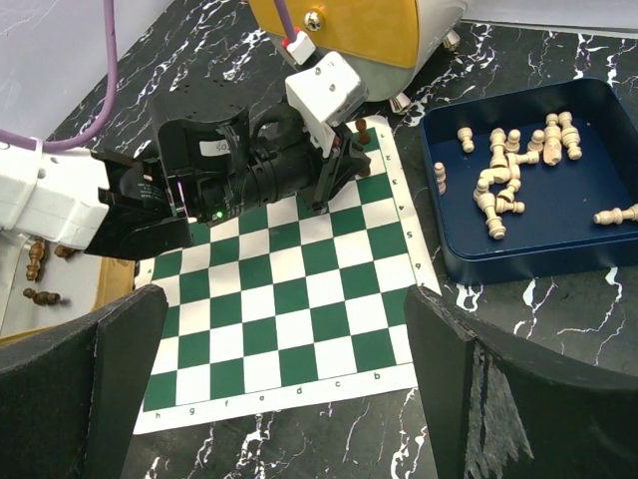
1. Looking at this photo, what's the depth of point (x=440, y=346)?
0.114 meters.
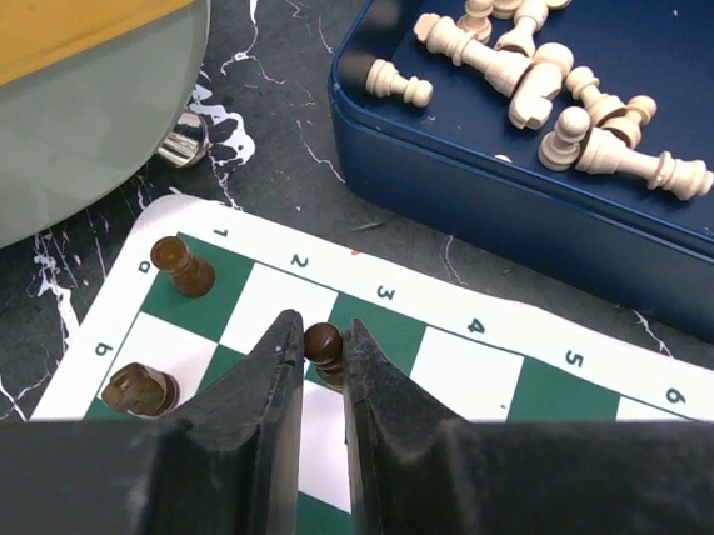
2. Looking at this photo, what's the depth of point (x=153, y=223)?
0.229 meters.
